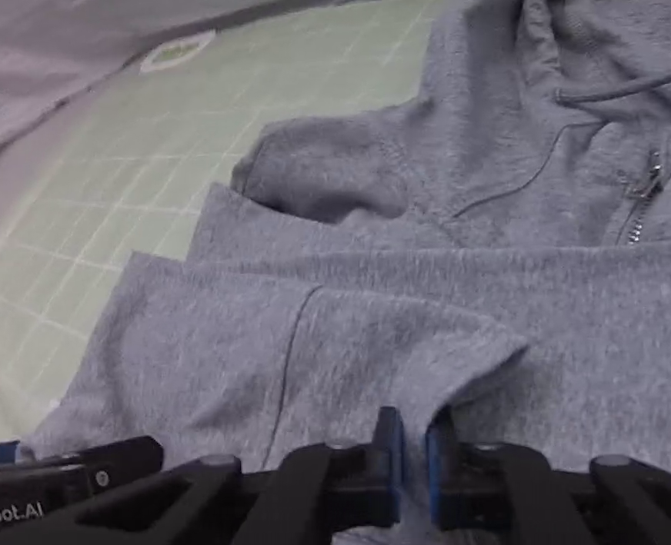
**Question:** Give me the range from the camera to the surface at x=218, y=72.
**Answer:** 45.6 centimeters.

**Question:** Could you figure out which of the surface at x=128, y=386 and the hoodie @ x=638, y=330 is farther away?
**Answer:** The surface at x=128, y=386.

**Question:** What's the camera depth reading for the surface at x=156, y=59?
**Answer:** 55.6 centimeters.

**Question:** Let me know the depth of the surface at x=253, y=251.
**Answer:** 25.4 centimeters.

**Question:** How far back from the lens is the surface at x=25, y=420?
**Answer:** 28.9 centimeters.

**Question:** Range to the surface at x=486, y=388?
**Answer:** 14.4 centimeters.

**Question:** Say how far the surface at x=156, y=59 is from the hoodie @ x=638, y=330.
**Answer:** 54.6 centimeters.

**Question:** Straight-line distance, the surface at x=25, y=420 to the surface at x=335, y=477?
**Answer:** 27.2 centimeters.

